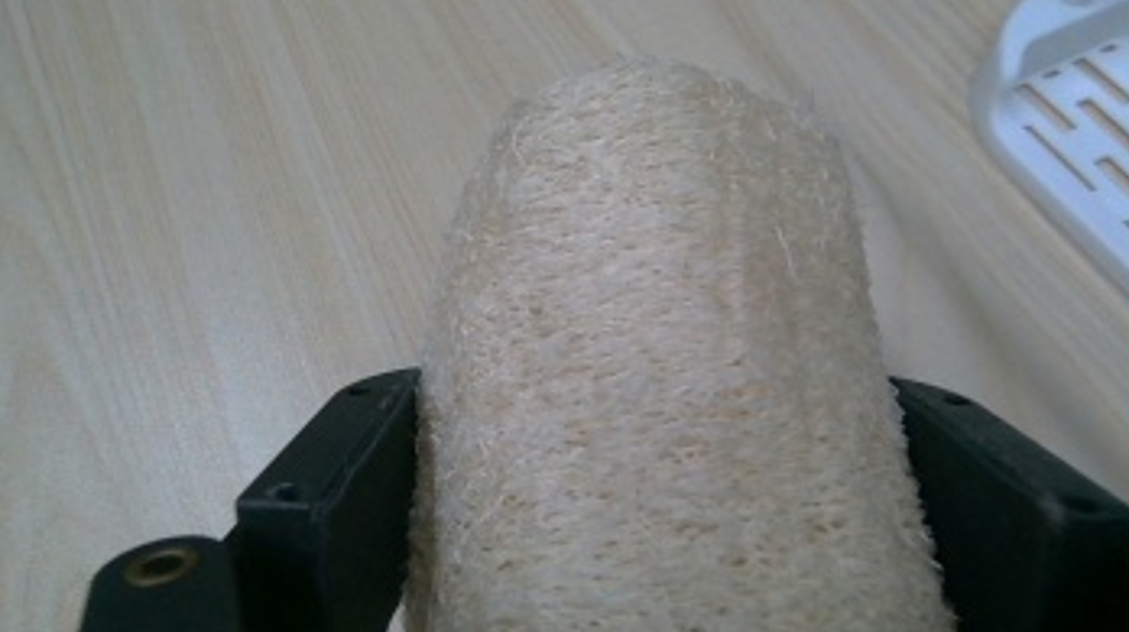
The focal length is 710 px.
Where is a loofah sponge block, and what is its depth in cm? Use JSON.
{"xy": [676, 601], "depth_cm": 6.4}
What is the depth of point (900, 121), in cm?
17.2
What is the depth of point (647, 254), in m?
0.082
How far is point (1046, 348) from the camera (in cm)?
14.6
